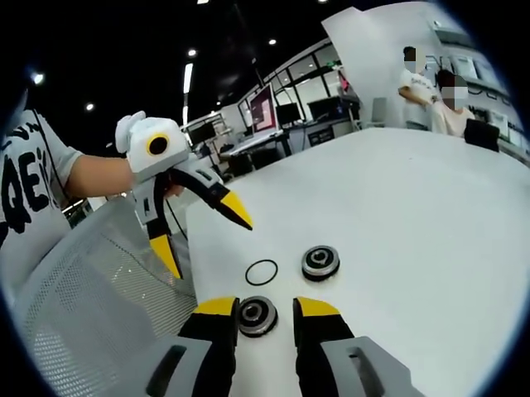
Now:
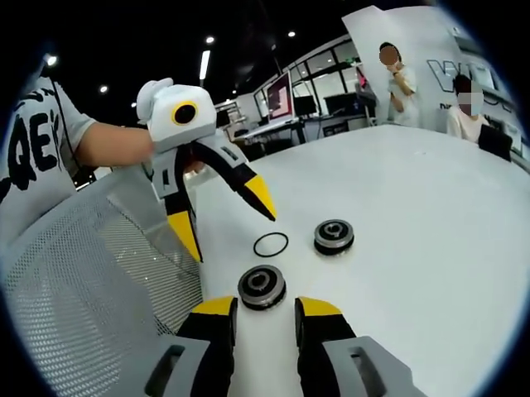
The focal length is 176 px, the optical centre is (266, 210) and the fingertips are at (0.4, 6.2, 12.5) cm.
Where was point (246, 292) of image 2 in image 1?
[241, 322]
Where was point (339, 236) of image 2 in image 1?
[325, 263]
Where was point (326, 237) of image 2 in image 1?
[313, 266]
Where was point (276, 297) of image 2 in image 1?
[269, 325]
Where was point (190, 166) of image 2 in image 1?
[171, 191]
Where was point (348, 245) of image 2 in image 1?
[334, 270]
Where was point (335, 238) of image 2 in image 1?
[322, 266]
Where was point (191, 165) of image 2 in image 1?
[171, 190]
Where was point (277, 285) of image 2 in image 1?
[269, 315]
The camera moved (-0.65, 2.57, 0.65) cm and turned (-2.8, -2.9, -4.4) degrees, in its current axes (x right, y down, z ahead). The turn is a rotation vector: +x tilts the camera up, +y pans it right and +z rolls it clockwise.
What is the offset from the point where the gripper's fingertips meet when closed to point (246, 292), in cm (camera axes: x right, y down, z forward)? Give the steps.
In image 1: (241, 322)
Lens distortion: too large to triangulate
Depth by eye ≈ 13.3 cm
Right of the camera ≈ -1.7 cm
Down from the camera ≈ 6.8 cm
From the fingertips = (right, down, depth) − fingertips = (-1.7, 6.8, 13.3) − (0.4, 6.2, 12.5) = (-2.1, 0.6, 0.8) cm
Would closing now pinch that exact spot? maybe
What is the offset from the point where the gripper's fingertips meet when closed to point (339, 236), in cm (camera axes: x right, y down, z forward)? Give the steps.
In image 1: (325, 263)
Lens distortion: too large to triangulate
Depth by eye ≈ 16.2 cm
Right of the camera ≈ 7.2 cm
Down from the camera ≈ 2.6 cm
From the fingertips = (right, down, depth) − fingertips = (7.2, 2.6, 16.2) − (0.4, 6.2, 12.5) = (6.8, -3.6, 3.7) cm
Would closing now pinch that exact spot? no
